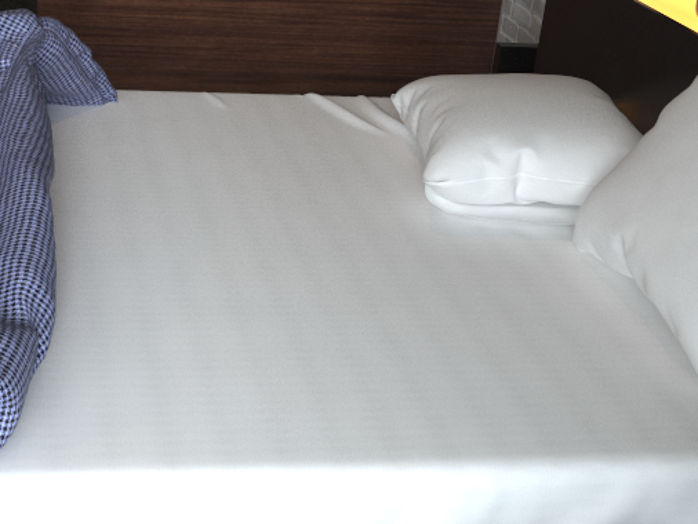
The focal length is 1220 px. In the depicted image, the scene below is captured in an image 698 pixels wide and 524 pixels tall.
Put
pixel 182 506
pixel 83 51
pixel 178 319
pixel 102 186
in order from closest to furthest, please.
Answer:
pixel 182 506, pixel 178 319, pixel 102 186, pixel 83 51

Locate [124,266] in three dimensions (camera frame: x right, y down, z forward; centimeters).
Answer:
(-36, 1, 195)

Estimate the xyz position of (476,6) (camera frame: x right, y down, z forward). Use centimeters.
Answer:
(42, -84, 399)

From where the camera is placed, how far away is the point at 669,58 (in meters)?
2.47

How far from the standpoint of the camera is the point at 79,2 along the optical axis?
144 inches

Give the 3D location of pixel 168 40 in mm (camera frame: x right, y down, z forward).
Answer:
(-569, -698, 3787)

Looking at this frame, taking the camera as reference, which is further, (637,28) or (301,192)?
(637,28)

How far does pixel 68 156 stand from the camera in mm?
2327

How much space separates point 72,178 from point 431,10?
201 centimetres

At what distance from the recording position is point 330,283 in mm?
1983

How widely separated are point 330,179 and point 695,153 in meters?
0.71

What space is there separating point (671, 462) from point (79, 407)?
77cm

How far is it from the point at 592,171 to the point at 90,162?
939 millimetres

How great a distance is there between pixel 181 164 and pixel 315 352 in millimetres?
712

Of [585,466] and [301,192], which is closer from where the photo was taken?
[585,466]

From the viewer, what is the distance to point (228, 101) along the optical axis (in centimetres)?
273

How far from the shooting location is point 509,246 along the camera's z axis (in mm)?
2201

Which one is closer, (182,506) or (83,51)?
(182,506)

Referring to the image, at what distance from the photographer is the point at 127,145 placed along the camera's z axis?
2.42 m

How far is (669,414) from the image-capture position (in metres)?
1.76

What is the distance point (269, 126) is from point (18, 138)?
2.65 feet

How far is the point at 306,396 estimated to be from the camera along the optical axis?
168 centimetres

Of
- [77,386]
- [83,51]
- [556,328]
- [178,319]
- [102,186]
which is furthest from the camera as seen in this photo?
[83,51]
